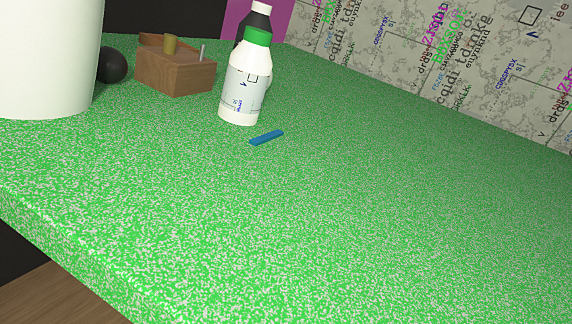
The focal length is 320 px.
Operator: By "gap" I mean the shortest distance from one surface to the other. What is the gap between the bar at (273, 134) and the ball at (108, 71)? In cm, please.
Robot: roughly 15.6cm
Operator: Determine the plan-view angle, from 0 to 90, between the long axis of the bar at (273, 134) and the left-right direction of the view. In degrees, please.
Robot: roughly 61°
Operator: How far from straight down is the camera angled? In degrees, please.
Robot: roughly 64°
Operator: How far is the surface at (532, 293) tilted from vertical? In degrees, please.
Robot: roughly 90°
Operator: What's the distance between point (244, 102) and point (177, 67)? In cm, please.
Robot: roughly 8.7cm
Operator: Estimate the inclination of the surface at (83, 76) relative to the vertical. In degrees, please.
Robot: roughly 5°
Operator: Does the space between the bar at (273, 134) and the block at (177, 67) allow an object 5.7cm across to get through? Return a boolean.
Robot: true
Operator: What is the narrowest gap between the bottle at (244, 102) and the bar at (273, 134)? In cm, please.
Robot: roughly 2.5cm
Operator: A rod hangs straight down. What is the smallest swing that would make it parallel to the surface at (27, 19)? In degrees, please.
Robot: roughly 3°
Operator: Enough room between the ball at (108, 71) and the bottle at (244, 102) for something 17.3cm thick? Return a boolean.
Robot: false
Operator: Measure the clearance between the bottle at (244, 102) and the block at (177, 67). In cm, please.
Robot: roughly 4.7cm
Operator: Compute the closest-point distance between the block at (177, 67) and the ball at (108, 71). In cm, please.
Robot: roughly 2.1cm
